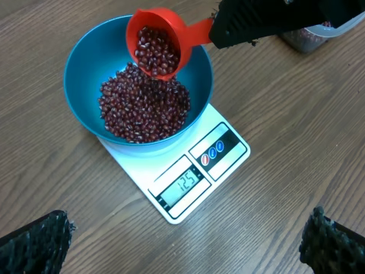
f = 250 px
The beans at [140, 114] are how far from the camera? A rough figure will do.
12in
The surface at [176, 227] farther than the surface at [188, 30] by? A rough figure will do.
5in
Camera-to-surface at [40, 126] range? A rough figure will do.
14in
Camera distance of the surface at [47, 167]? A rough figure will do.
14in
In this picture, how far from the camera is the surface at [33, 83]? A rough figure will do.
15in
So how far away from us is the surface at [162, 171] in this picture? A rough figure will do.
13in
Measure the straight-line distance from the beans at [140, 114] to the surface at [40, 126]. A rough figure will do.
6in
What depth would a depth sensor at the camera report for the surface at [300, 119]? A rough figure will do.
15in
